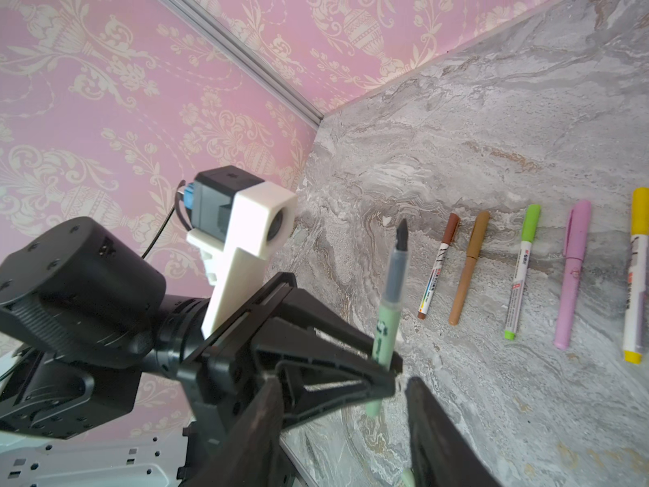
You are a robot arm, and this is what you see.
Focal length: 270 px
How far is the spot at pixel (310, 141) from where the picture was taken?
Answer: Approximately 89.7 centimeters.
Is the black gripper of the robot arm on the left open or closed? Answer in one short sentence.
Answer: It is closed around a pale green pen.
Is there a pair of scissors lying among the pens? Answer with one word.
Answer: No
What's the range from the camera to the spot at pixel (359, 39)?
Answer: Approximately 57.7 centimeters.
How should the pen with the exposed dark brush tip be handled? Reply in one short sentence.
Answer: Hold it by the barrel and keep the soft tip from touching anything.
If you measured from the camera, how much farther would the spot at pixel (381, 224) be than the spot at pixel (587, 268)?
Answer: Approximately 23.5 centimeters.
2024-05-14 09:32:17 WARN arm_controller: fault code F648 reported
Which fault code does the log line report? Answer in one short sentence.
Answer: The log line reports fault code F648.
